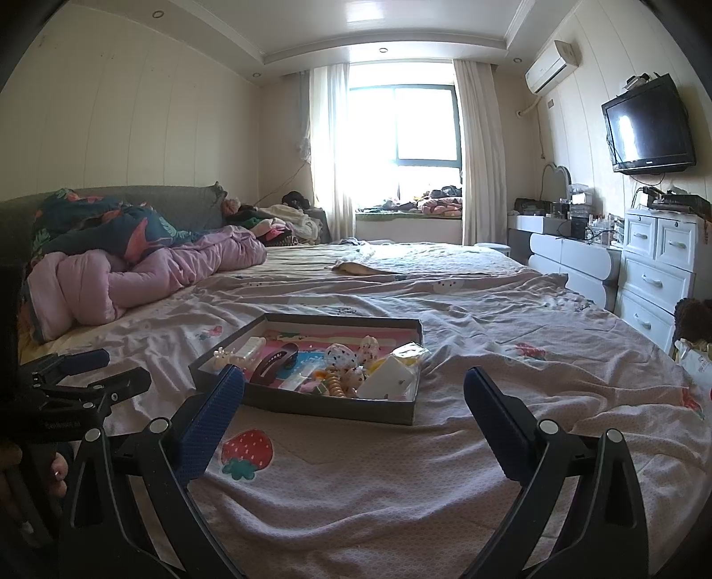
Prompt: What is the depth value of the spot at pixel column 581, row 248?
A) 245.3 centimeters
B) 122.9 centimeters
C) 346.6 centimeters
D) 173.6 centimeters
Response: B) 122.9 centimeters

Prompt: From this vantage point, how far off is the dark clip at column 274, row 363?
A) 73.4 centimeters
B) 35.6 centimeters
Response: B) 35.6 centimeters

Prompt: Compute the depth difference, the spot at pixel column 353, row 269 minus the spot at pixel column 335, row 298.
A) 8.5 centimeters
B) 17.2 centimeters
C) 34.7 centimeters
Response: C) 34.7 centimeters

